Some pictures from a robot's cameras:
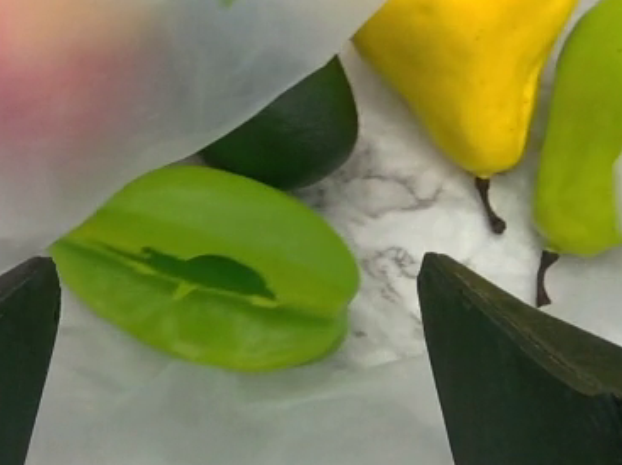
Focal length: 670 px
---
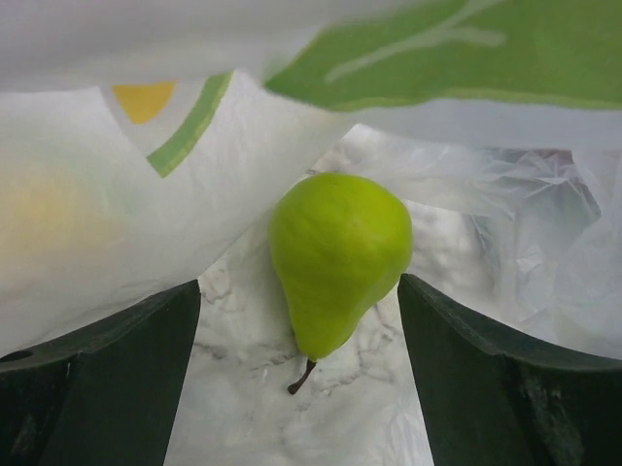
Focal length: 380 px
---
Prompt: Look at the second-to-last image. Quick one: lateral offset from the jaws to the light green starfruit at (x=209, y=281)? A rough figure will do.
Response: Roughly 1 cm left.

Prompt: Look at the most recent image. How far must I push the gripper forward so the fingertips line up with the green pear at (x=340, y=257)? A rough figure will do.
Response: 2 cm along the approach axis.

